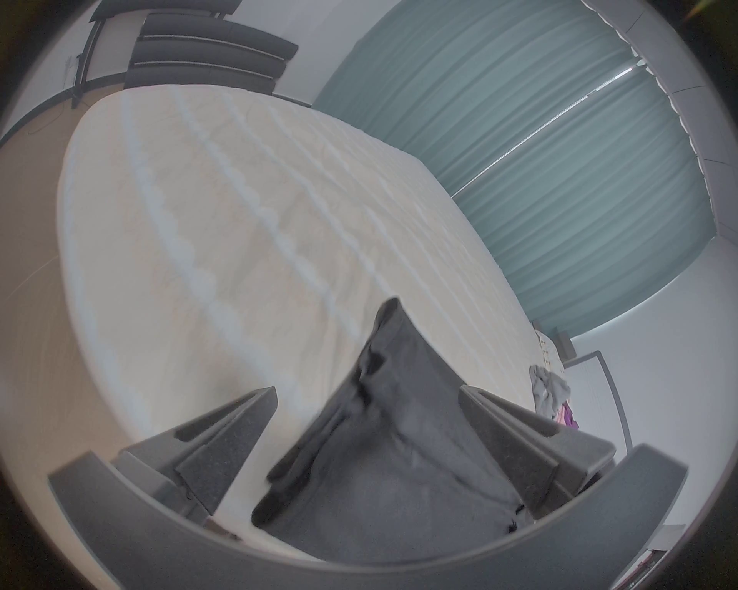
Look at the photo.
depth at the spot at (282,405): 10.8 centimetres
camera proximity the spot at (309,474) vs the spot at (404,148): the spot at (309,474)
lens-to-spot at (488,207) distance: 131.2 centimetres
